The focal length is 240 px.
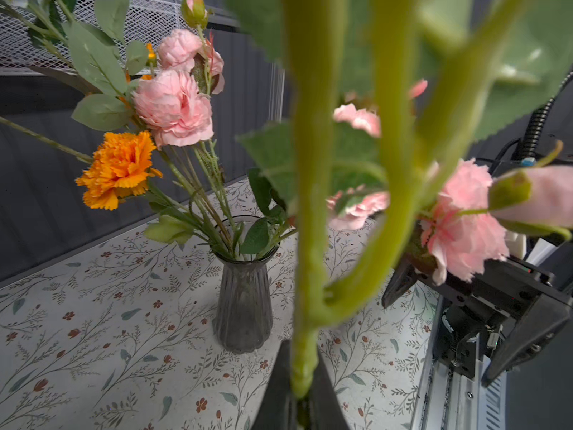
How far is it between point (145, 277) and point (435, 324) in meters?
0.632

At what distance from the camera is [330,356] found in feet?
1.431

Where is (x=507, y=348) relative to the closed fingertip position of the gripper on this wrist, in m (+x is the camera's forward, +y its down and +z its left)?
(0.089, 0.050, -0.173)

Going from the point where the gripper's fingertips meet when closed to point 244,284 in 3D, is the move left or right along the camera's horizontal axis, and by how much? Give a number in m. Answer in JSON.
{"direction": "left", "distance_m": 0.064}

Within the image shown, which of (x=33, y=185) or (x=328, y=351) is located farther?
(x=33, y=185)

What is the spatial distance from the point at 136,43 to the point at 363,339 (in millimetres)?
541

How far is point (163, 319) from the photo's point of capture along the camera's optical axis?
46.4cm

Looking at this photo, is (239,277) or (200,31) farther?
(239,277)

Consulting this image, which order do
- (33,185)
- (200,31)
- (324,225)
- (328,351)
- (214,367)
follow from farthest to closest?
(33,185) > (328,351) > (214,367) > (200,31) > (324,225)

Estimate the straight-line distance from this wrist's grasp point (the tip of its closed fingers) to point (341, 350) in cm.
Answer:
40.9

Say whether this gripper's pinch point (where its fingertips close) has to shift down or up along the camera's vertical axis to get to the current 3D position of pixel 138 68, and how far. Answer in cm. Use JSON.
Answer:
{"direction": "up", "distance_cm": 19.2}

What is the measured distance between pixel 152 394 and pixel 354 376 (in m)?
0.324

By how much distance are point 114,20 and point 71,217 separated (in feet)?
1.635

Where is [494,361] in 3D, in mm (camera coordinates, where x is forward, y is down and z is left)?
(189, 113, -171)

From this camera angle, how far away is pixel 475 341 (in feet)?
1.573

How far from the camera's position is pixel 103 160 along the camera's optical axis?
20.6cm

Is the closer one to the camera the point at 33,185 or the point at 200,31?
the point at 200,31

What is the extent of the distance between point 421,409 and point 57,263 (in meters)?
0.751

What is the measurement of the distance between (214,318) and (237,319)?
118 millimetres

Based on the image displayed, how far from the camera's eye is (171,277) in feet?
1.763

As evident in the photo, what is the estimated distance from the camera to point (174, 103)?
8.76 inches

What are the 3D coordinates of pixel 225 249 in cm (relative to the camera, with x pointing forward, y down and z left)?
(31.3, 4.1, 7.8)

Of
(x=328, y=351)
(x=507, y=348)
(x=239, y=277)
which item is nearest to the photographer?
(x=507, y=348)

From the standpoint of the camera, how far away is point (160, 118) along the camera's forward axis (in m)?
0.224

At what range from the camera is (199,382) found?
1.274ft

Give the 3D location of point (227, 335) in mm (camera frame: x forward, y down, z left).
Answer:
(402, 186, 96)

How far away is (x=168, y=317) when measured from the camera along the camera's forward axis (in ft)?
1.534
